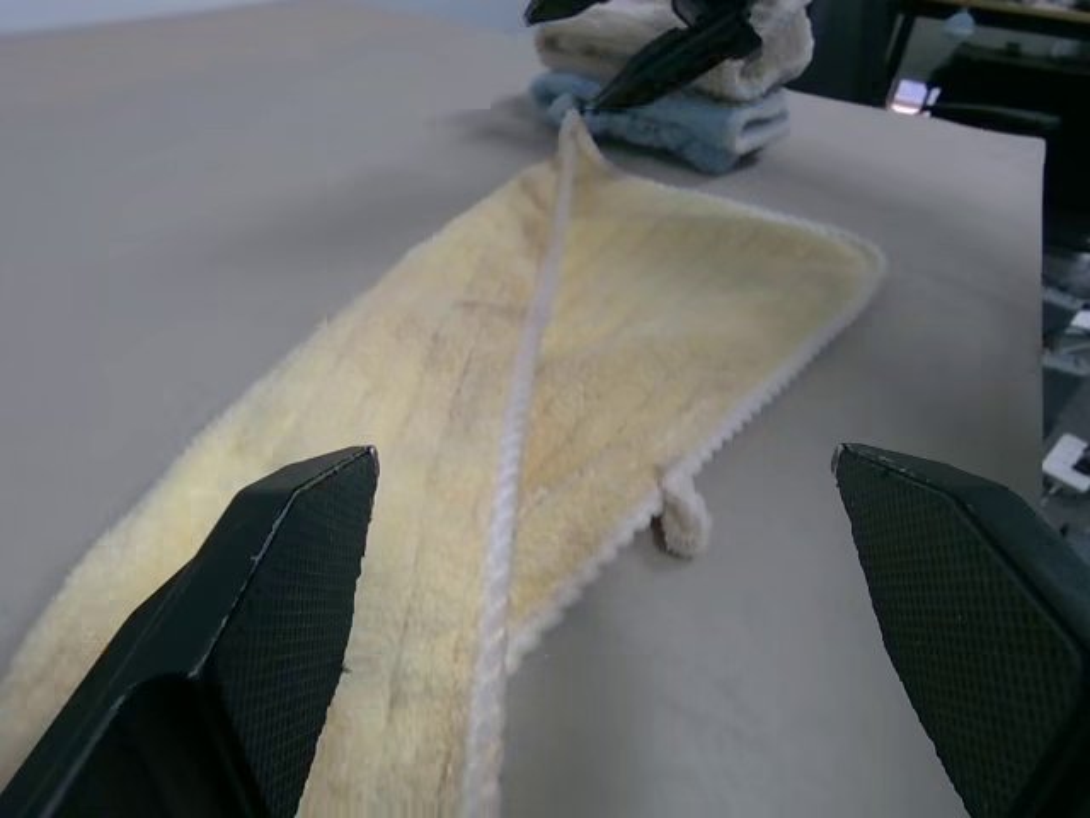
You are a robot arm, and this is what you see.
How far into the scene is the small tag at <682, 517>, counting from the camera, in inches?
7.2 in

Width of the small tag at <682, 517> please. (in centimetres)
1.3 cm

